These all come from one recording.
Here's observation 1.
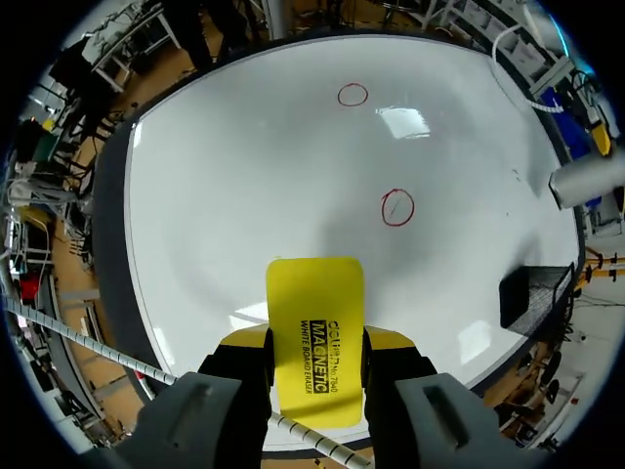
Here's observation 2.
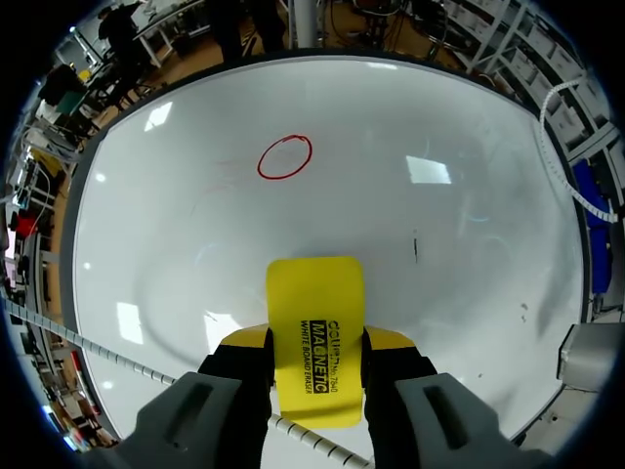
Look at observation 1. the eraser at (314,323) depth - 9.0 centimeters
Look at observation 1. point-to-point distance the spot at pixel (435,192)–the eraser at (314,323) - 19.2 centimeters
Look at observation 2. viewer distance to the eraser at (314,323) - 8.9 centimeters
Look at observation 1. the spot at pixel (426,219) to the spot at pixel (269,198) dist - 16.5 centimeters
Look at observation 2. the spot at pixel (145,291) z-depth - 13.3 centimeters
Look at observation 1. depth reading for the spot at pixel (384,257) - 19.3 centimeters
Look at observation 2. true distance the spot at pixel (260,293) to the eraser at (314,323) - 5.7 centimeters
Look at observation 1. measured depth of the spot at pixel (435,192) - 19.7 centimeters
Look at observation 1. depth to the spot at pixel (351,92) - 21.1 centimeters
